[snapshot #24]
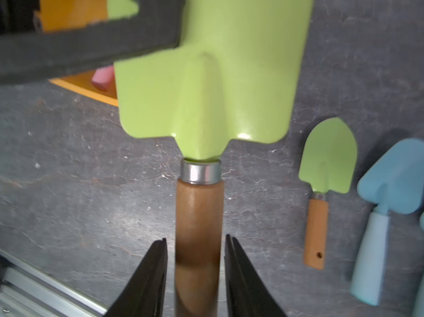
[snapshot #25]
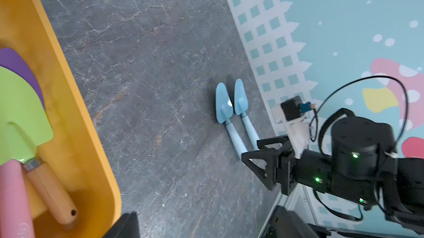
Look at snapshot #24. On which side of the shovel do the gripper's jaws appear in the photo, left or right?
left
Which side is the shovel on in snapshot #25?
left
